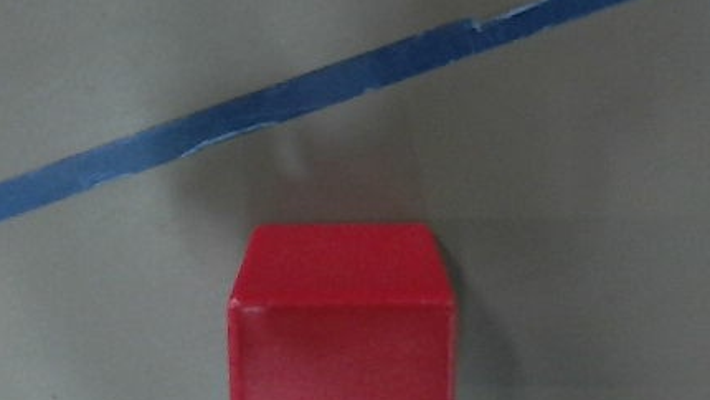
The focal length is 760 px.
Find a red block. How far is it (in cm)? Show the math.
Pixel: (342, 308)
Endpoints: (230, 359), (453, 359)
Apparent size = 453 - 230 = 223 px
True size ~ 4.8 cm
Depth = focal length * true size / apparent size = 760 * 4.8 / 223 = 16.4 cm
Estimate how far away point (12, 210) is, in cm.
20.5
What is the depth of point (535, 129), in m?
0.201
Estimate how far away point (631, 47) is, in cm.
19.5
